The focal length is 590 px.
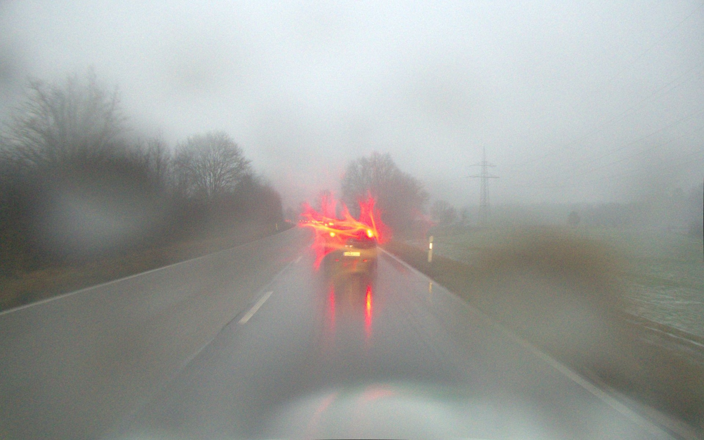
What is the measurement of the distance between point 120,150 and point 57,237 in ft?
26.9

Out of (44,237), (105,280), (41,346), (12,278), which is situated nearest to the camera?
(41,346)

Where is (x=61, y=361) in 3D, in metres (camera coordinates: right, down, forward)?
(-3.18, 1.49, 6.36)

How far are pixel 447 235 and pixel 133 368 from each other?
51.1 feet

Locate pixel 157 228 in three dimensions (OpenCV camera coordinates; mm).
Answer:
(-12228, 724, 36055)

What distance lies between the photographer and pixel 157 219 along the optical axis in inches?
1421

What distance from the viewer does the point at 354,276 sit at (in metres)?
17.5

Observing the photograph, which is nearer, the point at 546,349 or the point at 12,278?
the point at 546,349

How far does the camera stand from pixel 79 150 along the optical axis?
27.4 meters

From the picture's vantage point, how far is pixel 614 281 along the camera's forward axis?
4470cm

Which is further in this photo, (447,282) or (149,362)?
(447,282)

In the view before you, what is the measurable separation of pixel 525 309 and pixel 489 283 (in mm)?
4447

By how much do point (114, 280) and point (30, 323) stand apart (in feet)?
17.7

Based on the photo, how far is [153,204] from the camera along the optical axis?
37675 mm

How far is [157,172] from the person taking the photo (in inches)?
1762

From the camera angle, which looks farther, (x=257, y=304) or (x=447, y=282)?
(x=447, y=282)

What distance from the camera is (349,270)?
57.1 feet

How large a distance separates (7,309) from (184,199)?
122 feet

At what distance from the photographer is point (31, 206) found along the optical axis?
19985 mm

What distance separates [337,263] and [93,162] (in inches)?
717

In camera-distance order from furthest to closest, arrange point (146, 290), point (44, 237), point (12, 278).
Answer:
point (44, 237)
point (12, 278)
point (146, 290)

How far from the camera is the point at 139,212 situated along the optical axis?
31374 millimetres

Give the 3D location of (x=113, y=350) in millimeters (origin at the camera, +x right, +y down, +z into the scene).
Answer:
(-2839, 1484, 6877)
